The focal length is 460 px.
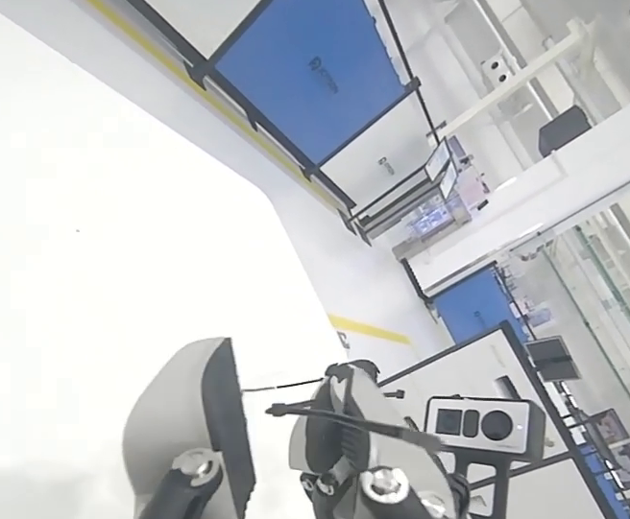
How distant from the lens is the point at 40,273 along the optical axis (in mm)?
280

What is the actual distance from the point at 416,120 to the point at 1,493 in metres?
3.726

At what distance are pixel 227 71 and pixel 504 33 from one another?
2.896 m

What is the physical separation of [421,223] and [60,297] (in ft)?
13.010

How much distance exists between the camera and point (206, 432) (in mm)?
98

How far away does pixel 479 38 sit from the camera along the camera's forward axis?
4.405m

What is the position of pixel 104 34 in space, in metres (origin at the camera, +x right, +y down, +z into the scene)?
(-0.855, -0.892, 1.997)

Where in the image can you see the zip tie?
(361, 424)

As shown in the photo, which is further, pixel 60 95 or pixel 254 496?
pixel 60 95

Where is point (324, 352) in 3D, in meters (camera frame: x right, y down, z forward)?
(0.014, 0.130, 0.619)

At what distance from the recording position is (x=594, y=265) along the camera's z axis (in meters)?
4.346

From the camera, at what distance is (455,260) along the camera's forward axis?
3578 mm

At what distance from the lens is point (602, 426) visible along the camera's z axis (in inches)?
143.05

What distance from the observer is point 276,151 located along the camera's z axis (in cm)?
323.3

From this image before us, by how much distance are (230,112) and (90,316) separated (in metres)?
2.716

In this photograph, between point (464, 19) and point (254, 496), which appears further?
point (464, 19)

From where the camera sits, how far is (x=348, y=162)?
3.735 meters

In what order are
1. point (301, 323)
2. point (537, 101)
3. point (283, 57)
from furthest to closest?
1. point (537, 101)
2. point (283, 57)
3. point (301, 323)
